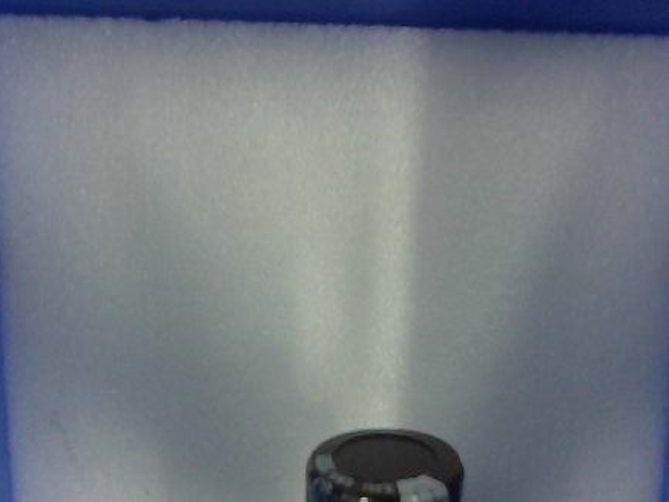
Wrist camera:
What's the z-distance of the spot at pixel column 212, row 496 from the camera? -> 198 millimeters
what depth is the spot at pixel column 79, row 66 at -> 181 millimeters
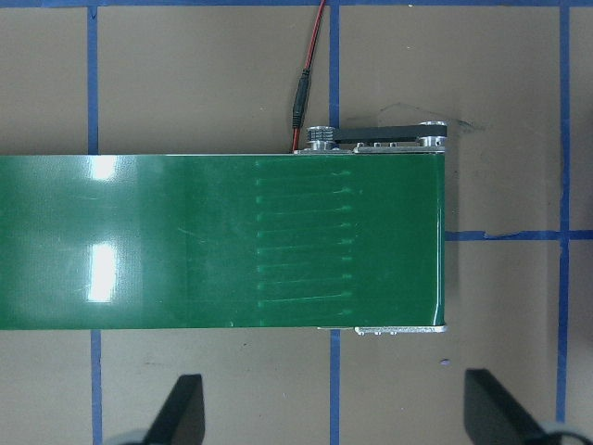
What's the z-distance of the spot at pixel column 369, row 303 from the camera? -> 368 millimeters
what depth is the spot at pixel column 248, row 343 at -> 434 millimeters
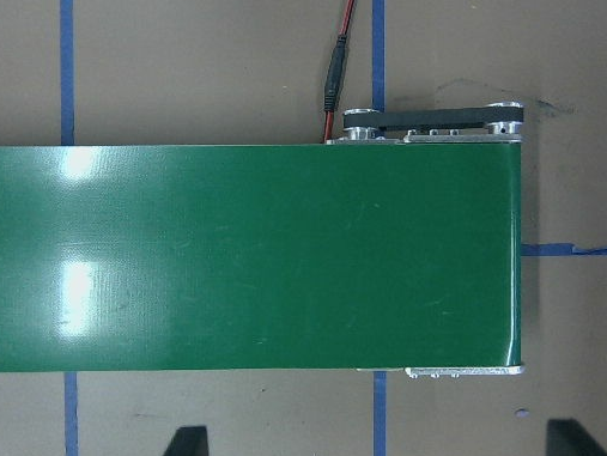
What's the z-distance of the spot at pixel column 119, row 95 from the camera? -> 434 millimeters
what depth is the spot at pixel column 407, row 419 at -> 433 millimeters
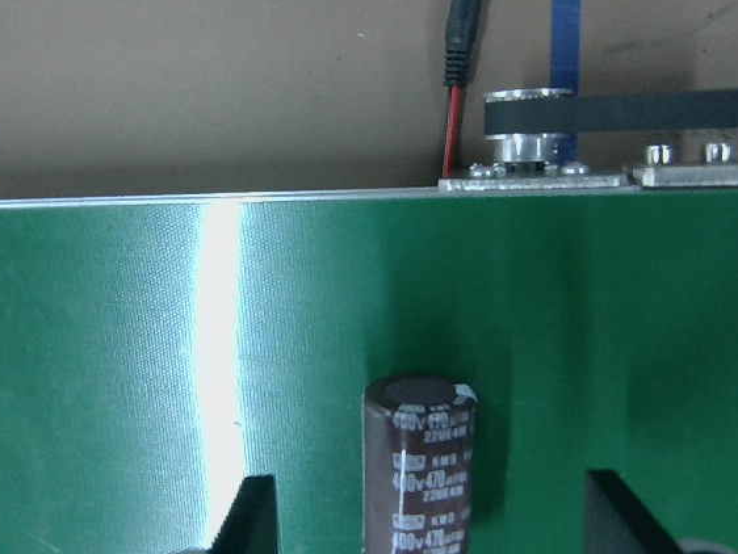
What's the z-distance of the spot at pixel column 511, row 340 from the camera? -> 171 millimeters
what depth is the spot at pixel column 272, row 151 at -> 237 millimeters
